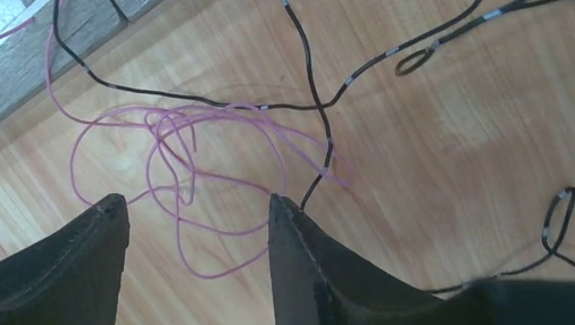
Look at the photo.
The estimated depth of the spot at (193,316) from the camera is 23.1 cm.
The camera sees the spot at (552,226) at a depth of 18.0 cm.
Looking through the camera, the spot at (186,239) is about 21.2 cm away.
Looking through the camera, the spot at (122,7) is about 14.7 cm away.
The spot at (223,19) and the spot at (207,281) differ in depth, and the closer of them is the spot at (223,19).
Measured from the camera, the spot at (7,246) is 23.8 cm away.
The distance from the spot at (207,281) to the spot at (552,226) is 13.5 cm.
